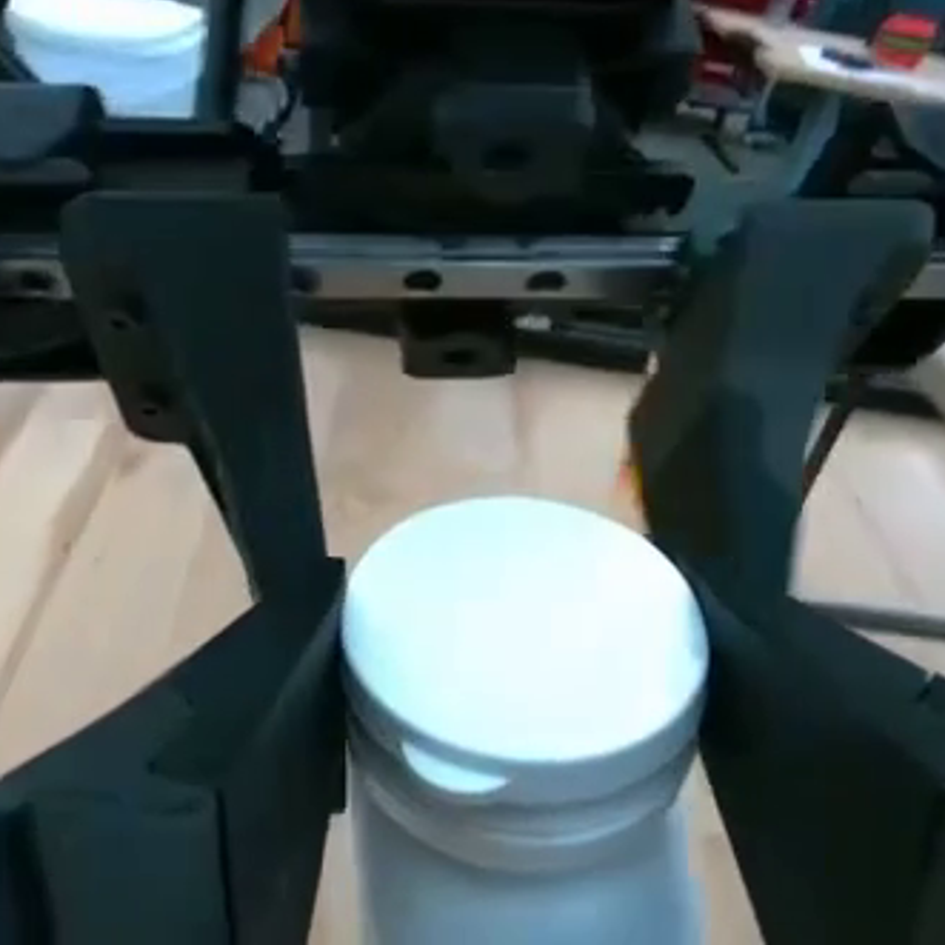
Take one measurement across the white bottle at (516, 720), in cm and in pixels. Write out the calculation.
Real size ≈ 3.3 cm
Opposite edges: (352, 720), (698, 720)
Size in pixels = 698 - 352 = 346 px
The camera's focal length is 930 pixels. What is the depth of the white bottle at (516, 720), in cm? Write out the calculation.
Depth = focal length · real size / size in pixels = 930 · 3.3 / 346 = 8.9 cm
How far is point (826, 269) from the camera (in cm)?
13.0
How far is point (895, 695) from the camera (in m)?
0.070
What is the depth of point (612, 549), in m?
0.103
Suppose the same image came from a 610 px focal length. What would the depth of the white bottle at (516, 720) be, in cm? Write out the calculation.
Depth = focal length · real size / size in pixels = 610 · 3.3 / 346 = 5.8 cm
